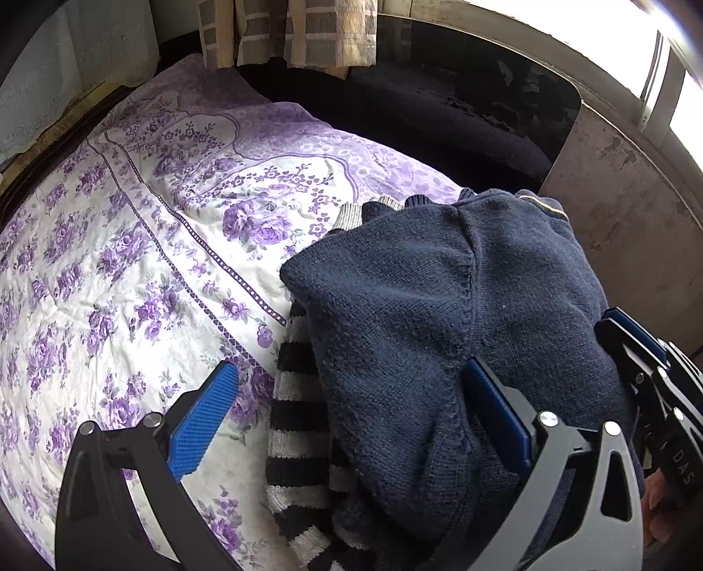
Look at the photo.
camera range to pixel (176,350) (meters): 0.16
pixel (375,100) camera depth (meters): 0.41
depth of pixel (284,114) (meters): 0.31
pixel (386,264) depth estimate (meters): 0.11
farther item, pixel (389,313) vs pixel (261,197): pixel (261,197)
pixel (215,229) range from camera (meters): 0.21
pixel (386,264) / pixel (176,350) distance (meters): 0.15
